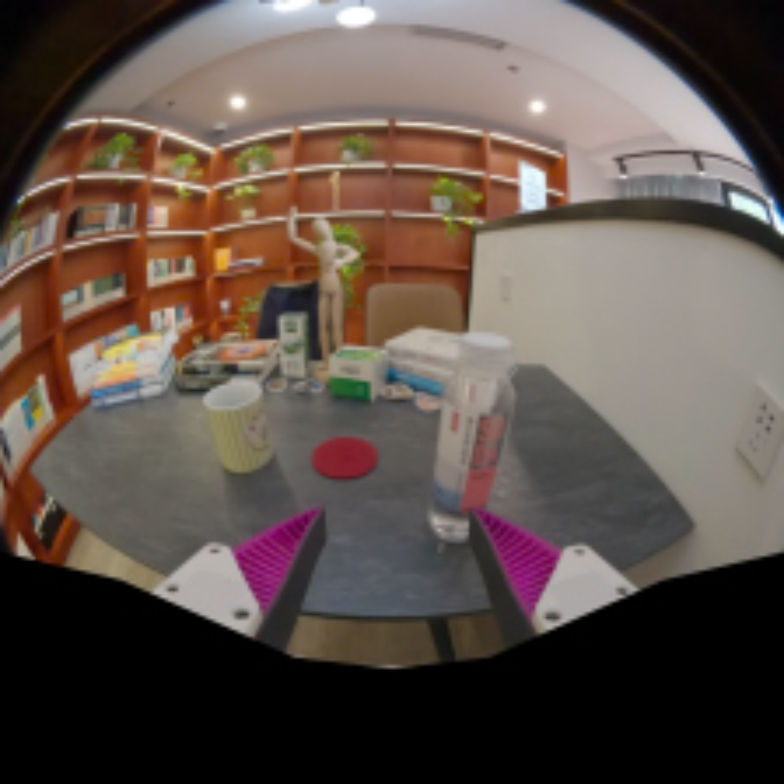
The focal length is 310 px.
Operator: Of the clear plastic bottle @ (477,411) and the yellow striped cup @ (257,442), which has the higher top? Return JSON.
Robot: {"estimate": "clear plastic bottle"}
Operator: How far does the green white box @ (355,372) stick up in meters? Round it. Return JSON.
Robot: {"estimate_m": 0.07}
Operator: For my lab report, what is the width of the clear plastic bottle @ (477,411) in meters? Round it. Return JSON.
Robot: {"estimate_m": 0.05}
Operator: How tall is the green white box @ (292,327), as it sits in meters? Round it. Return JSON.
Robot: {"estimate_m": 0.13}
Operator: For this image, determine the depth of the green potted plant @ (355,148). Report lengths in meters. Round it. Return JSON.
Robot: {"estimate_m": 1.82}
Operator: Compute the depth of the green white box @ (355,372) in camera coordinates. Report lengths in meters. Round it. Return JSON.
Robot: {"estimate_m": 0.52}
